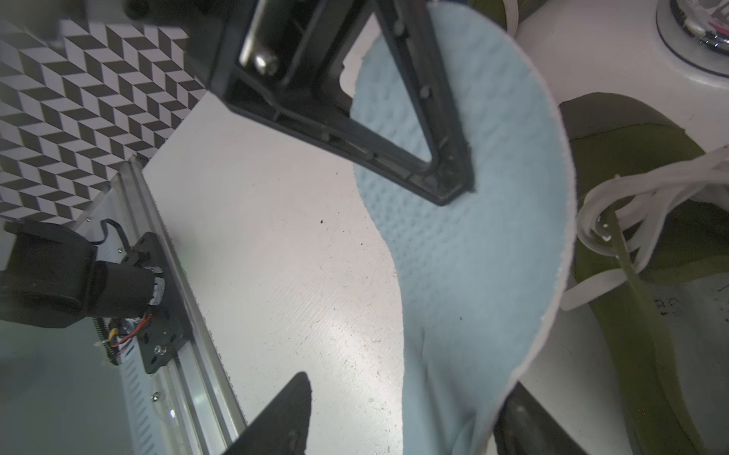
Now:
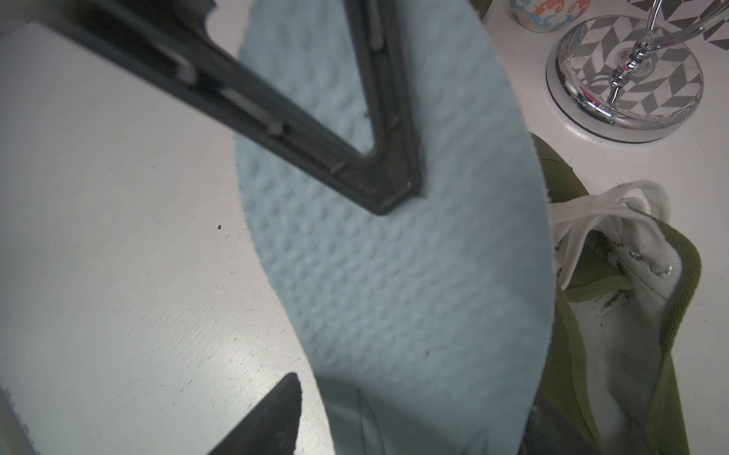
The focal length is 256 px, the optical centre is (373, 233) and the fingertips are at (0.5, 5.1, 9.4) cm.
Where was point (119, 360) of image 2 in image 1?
[263, 318]
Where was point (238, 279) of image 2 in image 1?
[335, 262]
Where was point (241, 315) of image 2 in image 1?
[338, 290]
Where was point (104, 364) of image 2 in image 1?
[255, 319]
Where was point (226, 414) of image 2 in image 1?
[330, 365]
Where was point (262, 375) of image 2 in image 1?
[354, 338]
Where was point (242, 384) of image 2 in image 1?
[340, 344]
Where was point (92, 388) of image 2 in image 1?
[250, 335]
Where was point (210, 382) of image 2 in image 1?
[318, 340]
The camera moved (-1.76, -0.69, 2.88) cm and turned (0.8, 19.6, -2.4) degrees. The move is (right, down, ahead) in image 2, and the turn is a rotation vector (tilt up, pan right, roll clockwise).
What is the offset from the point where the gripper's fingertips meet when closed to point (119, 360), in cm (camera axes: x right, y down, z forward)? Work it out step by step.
Match in image 1: (263, 318)
Lens distortion: small
Without the rotation = (263, 318) rotated by (-0.8, -19.6, 2.4) degrees = (129, 336)
Disparity in y = 336 - 360 = -24 px
Pixels from centre = 336 - 233 = 103 px
Depth = (focal length · move down - pixels from centre · move ahead) / disparity = (256 · (-0.69) - 103 · 2.88) / (-24) = (-176.64 - 296.64) / (-24) = -473.28 / (-24) = 19.7 cm
Right of the camera ≈ -19.7 cm
Down from the camera ≈ 9.2 cm
From the fingertips = (right, down, depth) - fingertips = (-19.7, 9.2, 19.7) - (0.5, 5.1, 9.4) = (-20.2, 4.1, 10.3) cm
Between the fingers? no
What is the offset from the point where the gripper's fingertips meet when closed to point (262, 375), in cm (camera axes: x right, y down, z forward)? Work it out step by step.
Match in image 1: (354, 338)
Lens distortion: small
Without the rotation = (354, 338) rotated by (-0.8, -19.6, 2.4) degrees = (254, 349)
Disparity in y = 349 - 375 = -26 px
Pixels from centre = 349 - 233 = 116 px
Depth = (focal length · move down - pixels from centre · move ahead) / disparity = (256 · (-0.69) - 116 · 2.88) / (-26) = (-176.64 - 334.08) / (-26) = -510.72 / (-26) = 19.6 cm
Right of the camera ≈ -8.6 cm
Down from the camera ≈ 10.1 cm
From the fingertips = (right, down, depth) - fingertips = (-8.6, 10.1, 19.6) - (0.5, 5.1, 9.4) = (-9.1, 5.0, 10.2) cm
Between the fingers? no
